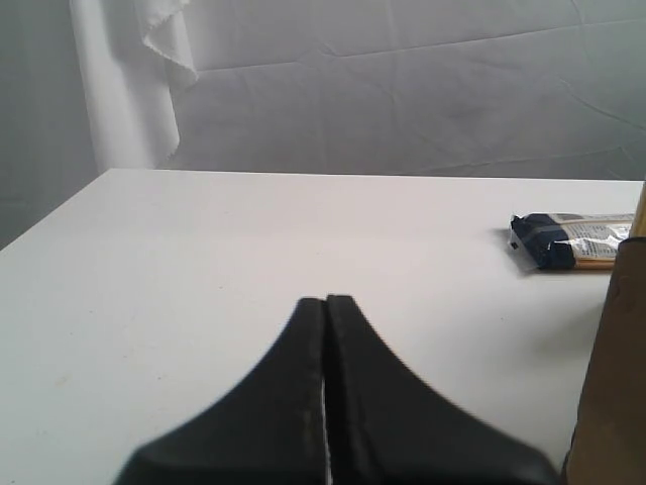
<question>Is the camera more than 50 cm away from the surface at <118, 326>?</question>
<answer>No.</answer>
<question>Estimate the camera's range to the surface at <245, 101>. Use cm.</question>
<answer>88.7 cm.</answer>
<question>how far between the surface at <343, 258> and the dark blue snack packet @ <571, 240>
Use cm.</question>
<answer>21.1 cm.</answer>
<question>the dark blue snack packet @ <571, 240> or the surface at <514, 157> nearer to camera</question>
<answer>The dark blue snack packet @ <571, 240>.</answer>
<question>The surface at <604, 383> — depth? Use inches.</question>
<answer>9.2 in.</answer>
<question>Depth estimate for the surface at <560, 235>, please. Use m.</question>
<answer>0.463 m.</answer>
